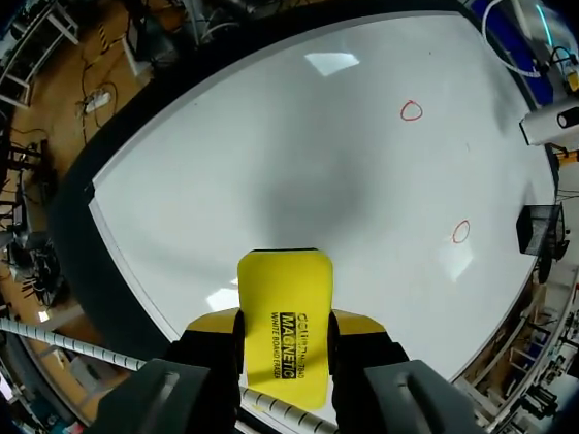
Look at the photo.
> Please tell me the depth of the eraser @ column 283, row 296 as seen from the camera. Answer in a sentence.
The eraser @ column 283, row 296 appears at a camera distance of 9.6 centimeters.
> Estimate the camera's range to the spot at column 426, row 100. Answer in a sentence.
Along the camera's viewing axis, the spot at column 426, row 100 is 21.1 centimeters out.
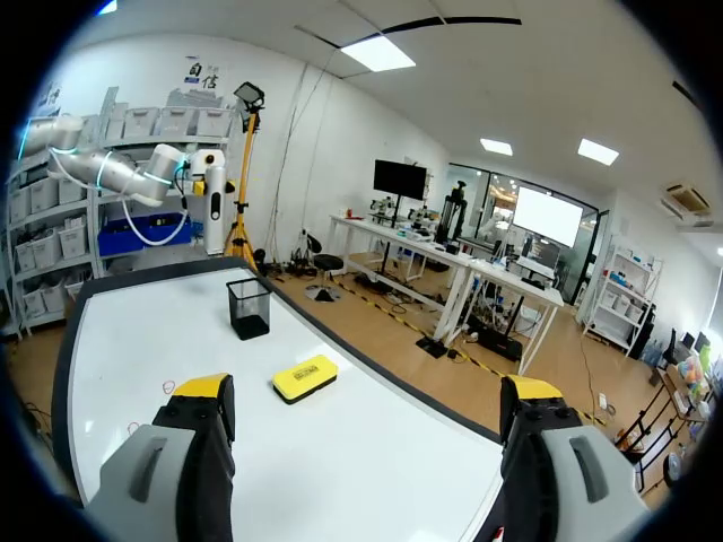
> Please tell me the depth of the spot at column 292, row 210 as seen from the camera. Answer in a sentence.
The spot at column 292, row 210 appears at a camera distance of 272.3 centimeters.
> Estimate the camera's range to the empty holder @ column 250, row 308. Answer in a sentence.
Along the camera's viewing axis, the empty holder @ column 250, row 308 is 41.5 centimeters out.
